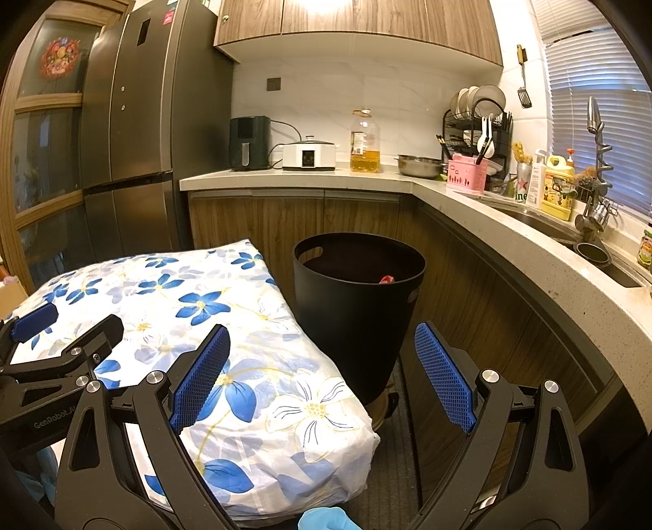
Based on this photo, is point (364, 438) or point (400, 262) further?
point (400, 262)

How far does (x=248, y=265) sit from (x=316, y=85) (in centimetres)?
124.8

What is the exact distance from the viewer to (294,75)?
1.195 m

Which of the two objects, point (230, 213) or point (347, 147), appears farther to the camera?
point (347, 147)

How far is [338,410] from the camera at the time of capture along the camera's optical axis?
218 millimetres

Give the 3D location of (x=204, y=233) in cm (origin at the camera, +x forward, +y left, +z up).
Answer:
(103.9, 53.9, 11.9)

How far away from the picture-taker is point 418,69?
1109 mm

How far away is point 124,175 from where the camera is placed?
31.64 inches

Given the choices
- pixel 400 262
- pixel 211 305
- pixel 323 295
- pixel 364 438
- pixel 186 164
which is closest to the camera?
pixel 364 438

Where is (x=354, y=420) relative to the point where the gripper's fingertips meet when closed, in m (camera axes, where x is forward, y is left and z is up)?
(0.078, -0.031, -0.123)

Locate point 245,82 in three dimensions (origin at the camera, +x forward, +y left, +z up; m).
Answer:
(1.215, 0.490, 1.118)

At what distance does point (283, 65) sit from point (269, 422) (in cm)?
167.0

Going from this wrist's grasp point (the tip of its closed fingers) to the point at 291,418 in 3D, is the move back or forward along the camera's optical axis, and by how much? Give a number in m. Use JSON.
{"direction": "forward", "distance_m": 0.080}

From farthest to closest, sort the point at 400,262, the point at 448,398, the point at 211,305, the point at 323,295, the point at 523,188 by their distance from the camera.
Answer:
1. the point at 523,188
2. the point at 400,262
3. the point at 211,305
4. the point at 323,295
5. the point at 448,398

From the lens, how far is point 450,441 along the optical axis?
407 millimetres

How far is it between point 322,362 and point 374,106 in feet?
4.742

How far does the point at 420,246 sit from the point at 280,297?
0.602m

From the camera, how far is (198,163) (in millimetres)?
1060

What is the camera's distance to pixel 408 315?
375 mm

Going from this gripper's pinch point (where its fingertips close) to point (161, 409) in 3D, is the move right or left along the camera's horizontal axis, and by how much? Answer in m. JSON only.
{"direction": "left", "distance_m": 0.049}

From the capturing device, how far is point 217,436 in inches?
7.05

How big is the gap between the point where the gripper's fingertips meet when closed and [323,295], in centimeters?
21.0

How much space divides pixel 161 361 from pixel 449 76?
1837 millimetres

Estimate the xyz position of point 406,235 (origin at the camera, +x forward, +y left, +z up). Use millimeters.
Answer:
(966, -338, 99)

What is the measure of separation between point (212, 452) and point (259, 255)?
495 mm

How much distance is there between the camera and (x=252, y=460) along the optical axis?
6.54 inches

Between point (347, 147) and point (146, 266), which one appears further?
point (347, 147)
